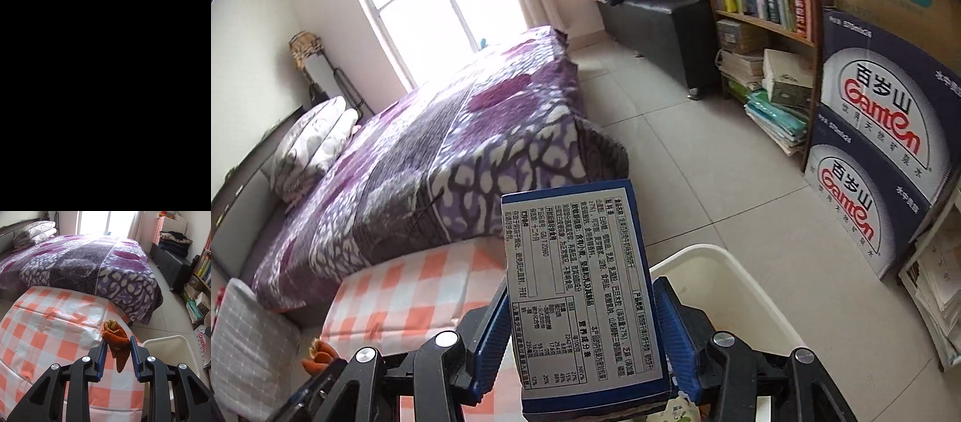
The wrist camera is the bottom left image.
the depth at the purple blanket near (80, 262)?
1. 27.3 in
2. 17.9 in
2
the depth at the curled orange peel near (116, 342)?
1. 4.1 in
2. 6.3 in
1
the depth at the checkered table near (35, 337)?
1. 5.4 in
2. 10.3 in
2
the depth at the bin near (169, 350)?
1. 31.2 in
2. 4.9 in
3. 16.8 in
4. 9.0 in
3
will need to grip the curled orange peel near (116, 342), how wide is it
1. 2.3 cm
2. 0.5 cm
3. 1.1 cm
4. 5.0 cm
1
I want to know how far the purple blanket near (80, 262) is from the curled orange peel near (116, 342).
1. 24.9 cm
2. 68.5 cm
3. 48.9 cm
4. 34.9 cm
3
